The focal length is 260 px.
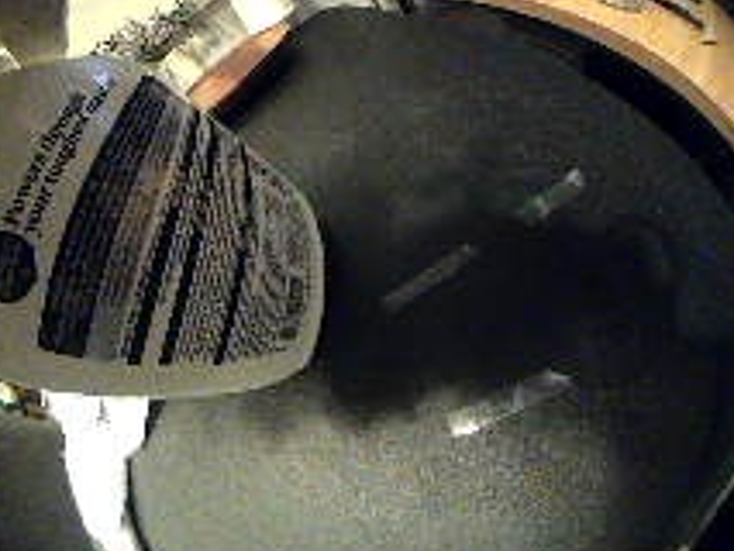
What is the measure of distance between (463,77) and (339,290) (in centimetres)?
17.5

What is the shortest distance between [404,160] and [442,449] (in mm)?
149

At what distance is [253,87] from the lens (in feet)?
0.871

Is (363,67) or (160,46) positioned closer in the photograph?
(363,67)

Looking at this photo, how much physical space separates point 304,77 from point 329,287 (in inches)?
10.30

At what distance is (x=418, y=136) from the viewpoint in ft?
0.487

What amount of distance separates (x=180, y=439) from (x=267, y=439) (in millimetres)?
81

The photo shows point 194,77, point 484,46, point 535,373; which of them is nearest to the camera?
point 535,373

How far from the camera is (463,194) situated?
0.412 ft

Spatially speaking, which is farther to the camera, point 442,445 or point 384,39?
point 384,39

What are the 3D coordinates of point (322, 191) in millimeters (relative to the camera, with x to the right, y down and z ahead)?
(-29, -55, 163)

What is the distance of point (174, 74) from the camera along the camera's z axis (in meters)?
0.310

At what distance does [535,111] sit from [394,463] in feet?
0.649

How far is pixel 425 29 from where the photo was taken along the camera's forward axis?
0.629ft

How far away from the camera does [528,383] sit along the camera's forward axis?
90 mm

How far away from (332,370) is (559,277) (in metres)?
0.109

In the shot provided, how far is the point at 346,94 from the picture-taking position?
19.4 cm

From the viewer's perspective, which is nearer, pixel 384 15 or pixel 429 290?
pixel 429 290

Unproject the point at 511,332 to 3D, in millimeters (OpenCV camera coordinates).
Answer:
(59, 24, 99)

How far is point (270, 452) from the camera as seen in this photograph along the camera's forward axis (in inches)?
4.56

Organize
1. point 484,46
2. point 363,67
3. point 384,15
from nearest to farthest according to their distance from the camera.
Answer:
point 484,46 → point 363,67 → point 384,15

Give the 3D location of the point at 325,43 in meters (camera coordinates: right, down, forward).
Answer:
(-0.050, -0.318, 0.265)

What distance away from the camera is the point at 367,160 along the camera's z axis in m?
0.158
